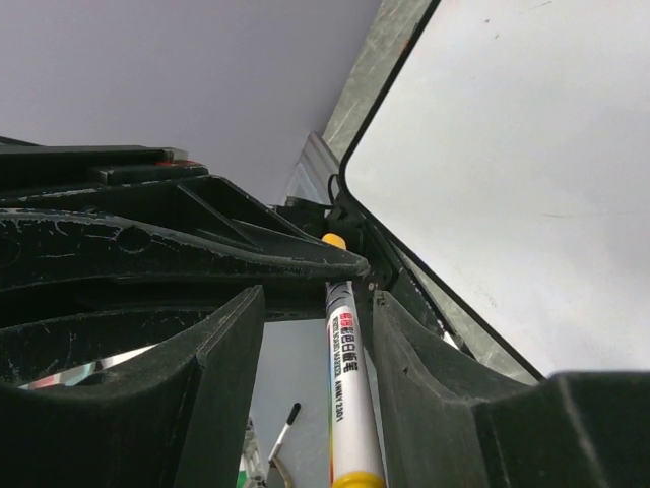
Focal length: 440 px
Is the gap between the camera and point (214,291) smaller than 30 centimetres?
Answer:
yes
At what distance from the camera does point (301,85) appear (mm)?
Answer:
762 millimetres
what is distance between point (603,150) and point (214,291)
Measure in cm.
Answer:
21.2 centimetres
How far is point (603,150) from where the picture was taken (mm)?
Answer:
230 millimetres
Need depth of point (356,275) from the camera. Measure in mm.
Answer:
163 millimetres
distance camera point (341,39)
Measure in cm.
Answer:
73.3 centimetres
